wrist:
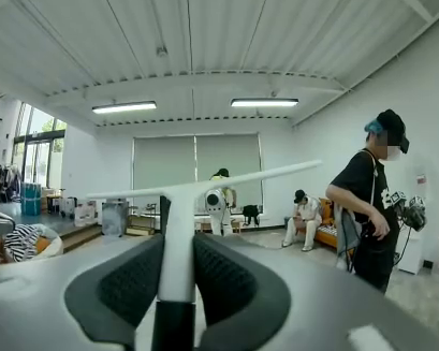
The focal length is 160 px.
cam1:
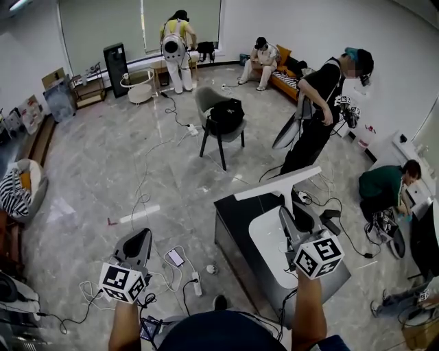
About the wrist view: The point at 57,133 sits 3.79 meters from the camera.
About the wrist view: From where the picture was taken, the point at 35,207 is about 2.69 meters away.
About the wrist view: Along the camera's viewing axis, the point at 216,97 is 3.12 meters out.
